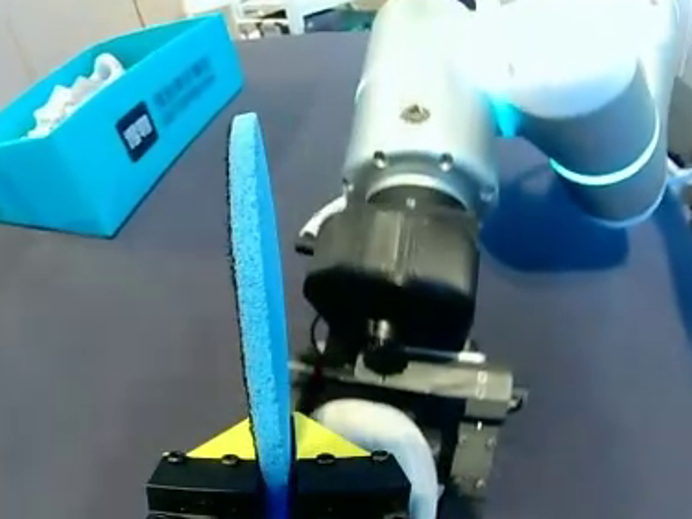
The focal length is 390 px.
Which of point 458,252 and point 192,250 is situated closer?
point 458,252

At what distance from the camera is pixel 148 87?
14.98 inches

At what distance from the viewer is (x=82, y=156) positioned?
30.7 cm

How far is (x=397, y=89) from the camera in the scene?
0.693 ft

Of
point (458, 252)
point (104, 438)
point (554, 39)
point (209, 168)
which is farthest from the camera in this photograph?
point (209, 168)

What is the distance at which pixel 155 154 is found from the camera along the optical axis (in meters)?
0.415

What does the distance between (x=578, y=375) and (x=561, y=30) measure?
0.224 m

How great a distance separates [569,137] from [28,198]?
20.85 inches

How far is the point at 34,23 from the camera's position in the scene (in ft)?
3.776

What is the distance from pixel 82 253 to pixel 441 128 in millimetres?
377

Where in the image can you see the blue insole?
(257, 259)

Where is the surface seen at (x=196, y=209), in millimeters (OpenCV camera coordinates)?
(-155, -53, 384)

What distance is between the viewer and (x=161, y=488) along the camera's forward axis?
6.7cm

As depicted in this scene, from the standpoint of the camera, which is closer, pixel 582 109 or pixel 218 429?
pixel 582 109

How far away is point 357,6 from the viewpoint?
1.566 metres

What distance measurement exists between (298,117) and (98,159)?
0.869 ft

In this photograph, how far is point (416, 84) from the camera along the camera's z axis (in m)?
0.210

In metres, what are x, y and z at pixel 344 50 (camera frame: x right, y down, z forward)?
(0.009, -0.399, 0.676)
